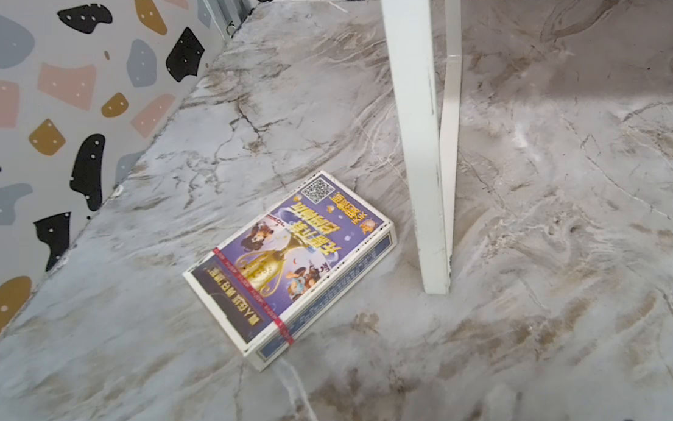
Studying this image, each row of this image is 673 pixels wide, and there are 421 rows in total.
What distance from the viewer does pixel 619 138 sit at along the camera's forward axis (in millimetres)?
224

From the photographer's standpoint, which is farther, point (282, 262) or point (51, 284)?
point (51, 284)

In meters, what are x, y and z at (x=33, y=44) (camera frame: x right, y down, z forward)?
(-0.208, -0.110, 0.345)

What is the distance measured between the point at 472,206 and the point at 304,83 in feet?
0.590

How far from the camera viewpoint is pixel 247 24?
1.419ft

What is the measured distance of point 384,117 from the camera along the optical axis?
28.9 cm

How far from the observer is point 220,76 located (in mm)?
377

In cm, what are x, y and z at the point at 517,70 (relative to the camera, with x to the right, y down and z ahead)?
(13.7, -9.9, 29.0)

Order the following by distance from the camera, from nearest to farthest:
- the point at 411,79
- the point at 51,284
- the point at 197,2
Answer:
the point at 411,79
the point at 51,284
the point at 197,2

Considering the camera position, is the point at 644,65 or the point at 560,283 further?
the point at 644,65

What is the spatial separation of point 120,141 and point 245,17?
0.593ft

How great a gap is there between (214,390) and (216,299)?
37mm

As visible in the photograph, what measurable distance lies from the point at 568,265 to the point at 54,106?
14.72 inches

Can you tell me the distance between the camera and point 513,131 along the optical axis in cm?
25.1

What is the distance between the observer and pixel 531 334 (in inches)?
6.59

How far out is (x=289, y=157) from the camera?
0.937ft

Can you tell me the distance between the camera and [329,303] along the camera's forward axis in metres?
0.201
